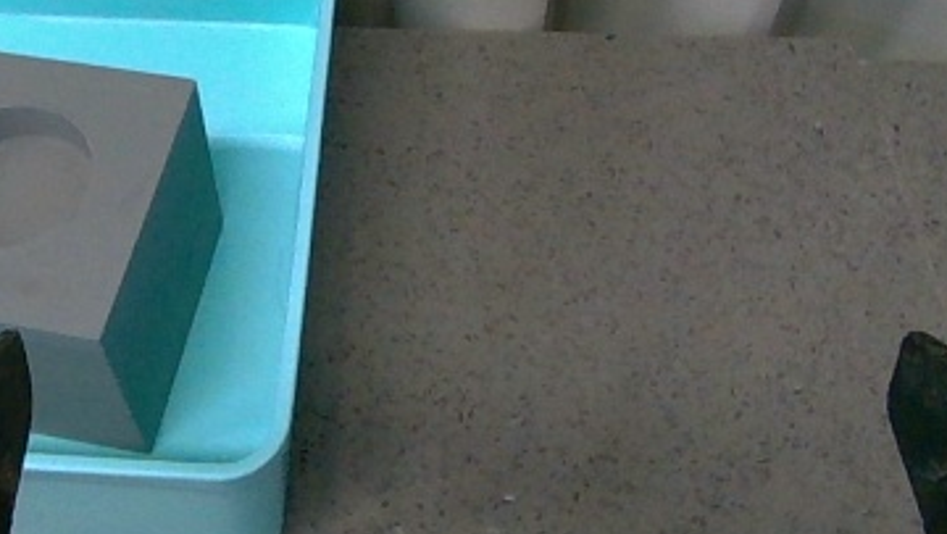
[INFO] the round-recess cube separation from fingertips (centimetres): 22.1
